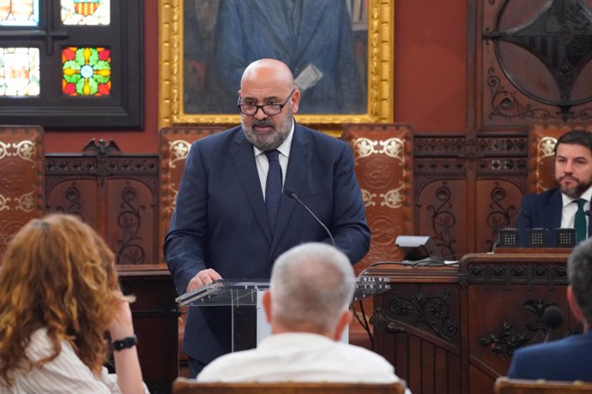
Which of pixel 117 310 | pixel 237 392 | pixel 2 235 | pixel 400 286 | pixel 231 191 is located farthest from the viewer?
pixel 2 235

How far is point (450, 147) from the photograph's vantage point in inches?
462

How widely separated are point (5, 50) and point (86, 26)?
60 cm

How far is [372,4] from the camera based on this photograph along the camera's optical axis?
12.7 metres

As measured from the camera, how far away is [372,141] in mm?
11011

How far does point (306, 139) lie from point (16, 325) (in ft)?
8.89

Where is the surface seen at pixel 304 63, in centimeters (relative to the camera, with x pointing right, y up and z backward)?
(6, 93, -1270)

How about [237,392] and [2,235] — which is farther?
[2,235]

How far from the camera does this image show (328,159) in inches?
265

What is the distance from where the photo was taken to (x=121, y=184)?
11.7 m

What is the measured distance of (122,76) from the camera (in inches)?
505

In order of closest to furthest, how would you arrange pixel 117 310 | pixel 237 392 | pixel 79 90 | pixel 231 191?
pixel 237 392, pixel 117 310, pixel 231 191, pixel 79 90

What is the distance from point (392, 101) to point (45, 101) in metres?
2.43

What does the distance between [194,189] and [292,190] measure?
0.37m

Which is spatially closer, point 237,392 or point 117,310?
point 237,392

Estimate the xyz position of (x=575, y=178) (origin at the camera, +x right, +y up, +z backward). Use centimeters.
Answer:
(153, 10, -997)

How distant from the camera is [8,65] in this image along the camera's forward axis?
12881 millimetres

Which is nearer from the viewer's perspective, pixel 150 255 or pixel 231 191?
pixel 231 191

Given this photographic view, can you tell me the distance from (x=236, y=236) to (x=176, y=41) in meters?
6.45

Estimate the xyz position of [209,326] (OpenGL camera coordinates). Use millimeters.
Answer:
(-295, -445, -6256)

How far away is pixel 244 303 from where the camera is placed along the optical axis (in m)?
5.64

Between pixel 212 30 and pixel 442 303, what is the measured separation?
4.98m

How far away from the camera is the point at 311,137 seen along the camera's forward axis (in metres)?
6.80
